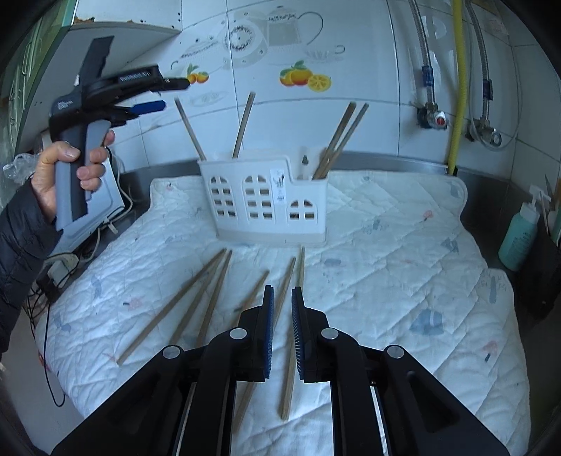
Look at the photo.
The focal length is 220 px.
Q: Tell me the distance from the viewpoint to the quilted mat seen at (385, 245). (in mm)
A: 317mm.
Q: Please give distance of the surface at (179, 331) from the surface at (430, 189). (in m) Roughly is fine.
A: Just about 0.48m.
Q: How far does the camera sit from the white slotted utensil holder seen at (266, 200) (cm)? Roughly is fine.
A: Depth: 31cm.
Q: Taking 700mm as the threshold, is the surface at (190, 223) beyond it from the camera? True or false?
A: False.
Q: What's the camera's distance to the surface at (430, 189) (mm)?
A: It's 343mm away.
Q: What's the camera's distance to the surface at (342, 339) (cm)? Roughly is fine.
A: 7cm from the camera.
